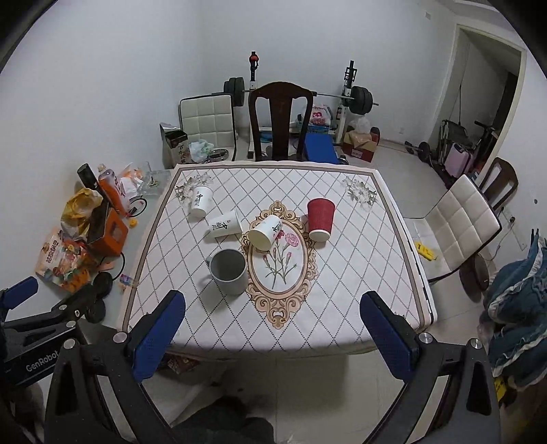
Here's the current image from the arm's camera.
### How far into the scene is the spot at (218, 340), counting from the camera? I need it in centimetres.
around 43.3 centimeters

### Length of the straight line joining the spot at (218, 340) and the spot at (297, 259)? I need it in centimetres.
around 29.5 centimeters

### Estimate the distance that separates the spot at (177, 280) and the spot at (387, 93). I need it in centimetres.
around 279.8 centimeters

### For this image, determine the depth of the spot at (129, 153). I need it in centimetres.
around 78.6 centimeters

